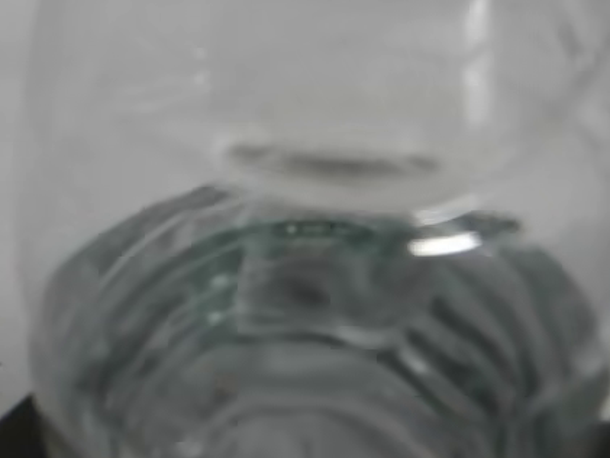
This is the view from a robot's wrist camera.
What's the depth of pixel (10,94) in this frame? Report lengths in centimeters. 29.7 cm or so.
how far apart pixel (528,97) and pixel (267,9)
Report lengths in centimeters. I'd say 13.2 cm.
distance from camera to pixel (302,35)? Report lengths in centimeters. Roughly 34.0 cm.
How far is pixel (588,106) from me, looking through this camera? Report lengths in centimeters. Close to 31.4 cm.
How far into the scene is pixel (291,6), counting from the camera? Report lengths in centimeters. Roughly 35.1 cm.
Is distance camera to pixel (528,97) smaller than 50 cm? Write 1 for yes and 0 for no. 1
